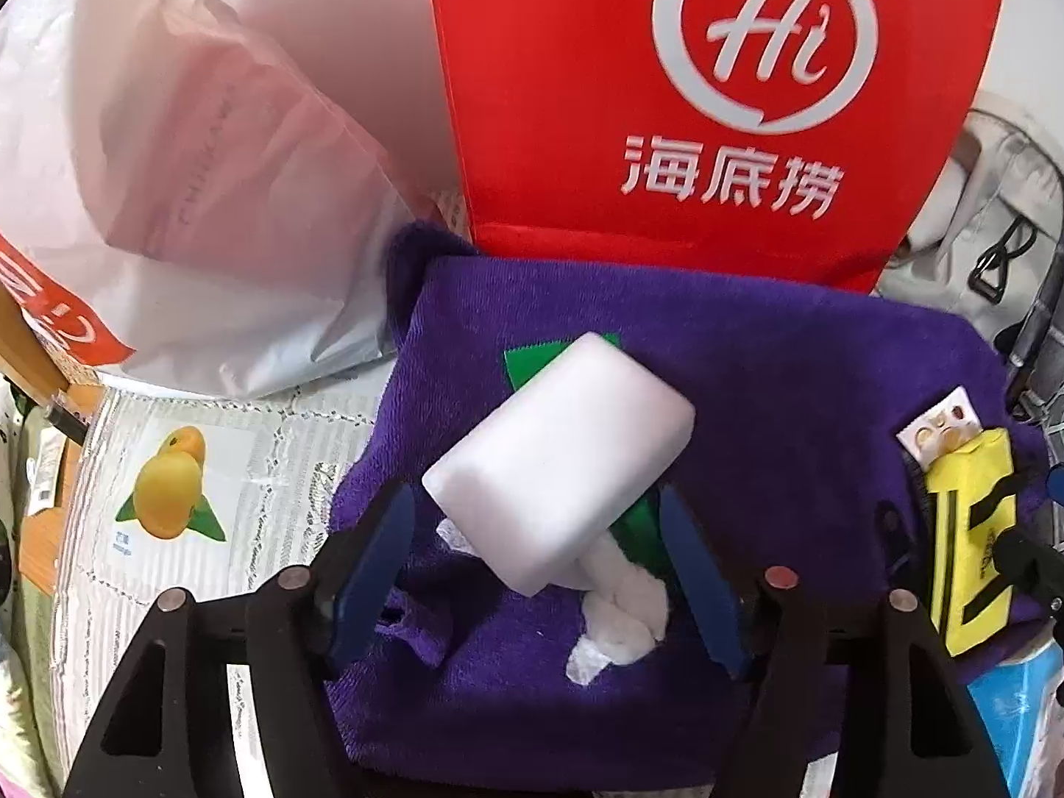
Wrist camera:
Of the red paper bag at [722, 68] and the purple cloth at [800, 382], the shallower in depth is the red paper bag.
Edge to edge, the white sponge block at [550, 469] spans 5.2 cm.
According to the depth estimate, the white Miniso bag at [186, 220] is 10.1 cm from the camera.
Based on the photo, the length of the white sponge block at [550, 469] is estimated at 7.9 cm.
